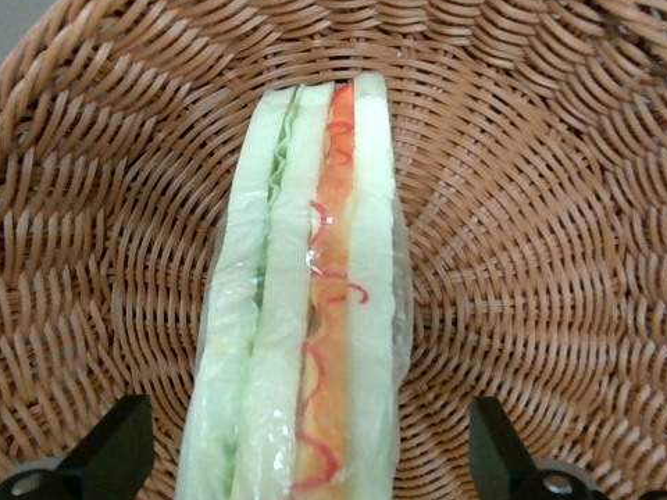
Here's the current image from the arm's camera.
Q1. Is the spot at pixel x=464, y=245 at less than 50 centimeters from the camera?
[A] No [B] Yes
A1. B

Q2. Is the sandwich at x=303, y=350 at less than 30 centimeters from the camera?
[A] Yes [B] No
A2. A

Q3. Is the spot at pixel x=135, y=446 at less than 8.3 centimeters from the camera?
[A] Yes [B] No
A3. B

